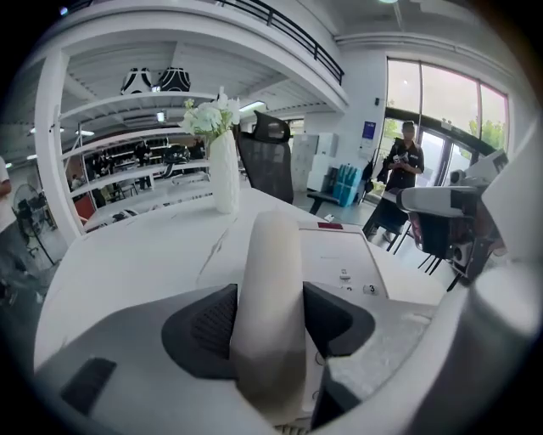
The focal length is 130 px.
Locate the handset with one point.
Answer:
[270, 289]

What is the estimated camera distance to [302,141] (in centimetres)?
345.3

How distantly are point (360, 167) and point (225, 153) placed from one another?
3.750m

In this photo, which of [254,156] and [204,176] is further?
[204,176]

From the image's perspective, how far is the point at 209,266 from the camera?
0.616ft

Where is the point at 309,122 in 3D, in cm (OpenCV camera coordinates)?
(124.2, -302.4, 338.8)

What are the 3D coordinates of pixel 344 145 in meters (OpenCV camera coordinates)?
(2.035, -2.006, 2.949)

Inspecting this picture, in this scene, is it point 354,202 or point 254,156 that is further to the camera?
point 354,202

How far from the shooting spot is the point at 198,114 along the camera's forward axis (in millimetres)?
187

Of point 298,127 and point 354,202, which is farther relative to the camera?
point 298,127

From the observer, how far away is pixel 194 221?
0.964 feet

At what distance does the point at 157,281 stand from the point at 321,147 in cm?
398.4

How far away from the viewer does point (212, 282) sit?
0.164 metres

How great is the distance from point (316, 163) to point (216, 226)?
372.0cm

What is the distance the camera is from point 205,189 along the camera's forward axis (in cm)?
173.5

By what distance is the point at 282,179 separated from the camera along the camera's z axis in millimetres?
893

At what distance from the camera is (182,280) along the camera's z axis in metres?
0.157

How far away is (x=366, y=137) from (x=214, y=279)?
4.013 meters
